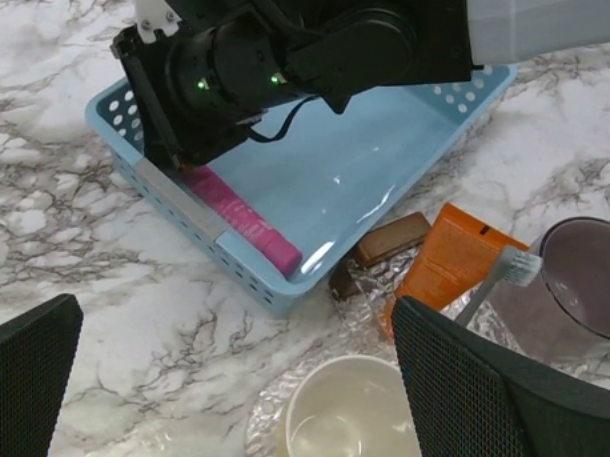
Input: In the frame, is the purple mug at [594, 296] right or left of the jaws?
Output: right
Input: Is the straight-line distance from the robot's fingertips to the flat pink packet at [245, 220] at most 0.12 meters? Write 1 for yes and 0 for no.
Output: 0
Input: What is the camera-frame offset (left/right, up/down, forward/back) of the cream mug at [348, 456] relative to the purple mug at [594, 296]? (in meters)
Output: 0.197 meters to the left, 0.104 meters down and 0.044 meters back
